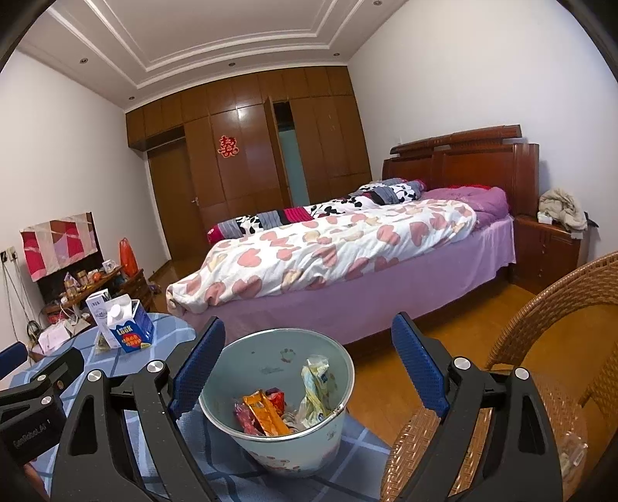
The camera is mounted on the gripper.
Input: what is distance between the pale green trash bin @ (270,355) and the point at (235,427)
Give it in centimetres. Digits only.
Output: 15.1
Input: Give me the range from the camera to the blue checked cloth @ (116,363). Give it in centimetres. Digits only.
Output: 32.8
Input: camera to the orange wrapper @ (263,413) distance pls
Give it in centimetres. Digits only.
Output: 32.2
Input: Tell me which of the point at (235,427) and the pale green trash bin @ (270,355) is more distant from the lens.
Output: pale green trash bin @ (270,355)
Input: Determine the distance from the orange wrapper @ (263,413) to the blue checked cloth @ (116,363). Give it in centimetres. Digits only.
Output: 31.5
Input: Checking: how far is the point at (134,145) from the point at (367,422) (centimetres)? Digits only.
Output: 426.7
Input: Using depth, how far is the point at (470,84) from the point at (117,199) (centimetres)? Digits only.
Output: 407.9
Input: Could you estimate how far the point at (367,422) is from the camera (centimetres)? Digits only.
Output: 69.5
